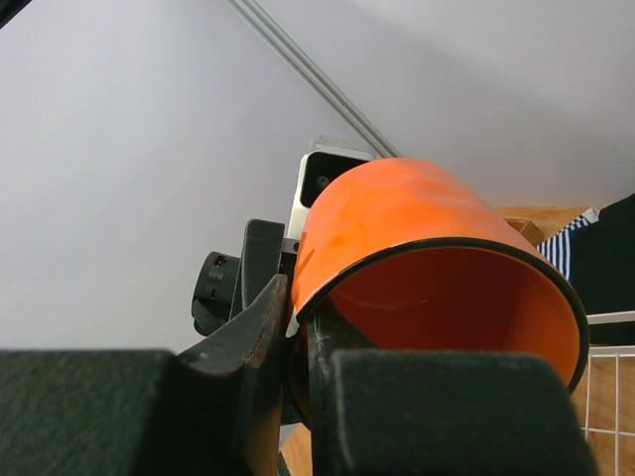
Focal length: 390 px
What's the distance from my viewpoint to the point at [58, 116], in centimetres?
72.0 cm
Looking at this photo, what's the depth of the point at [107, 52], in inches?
29.1 in
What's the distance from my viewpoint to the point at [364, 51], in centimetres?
70.7 cm
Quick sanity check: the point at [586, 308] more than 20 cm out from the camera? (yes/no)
yes
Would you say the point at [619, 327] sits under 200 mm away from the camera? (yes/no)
no
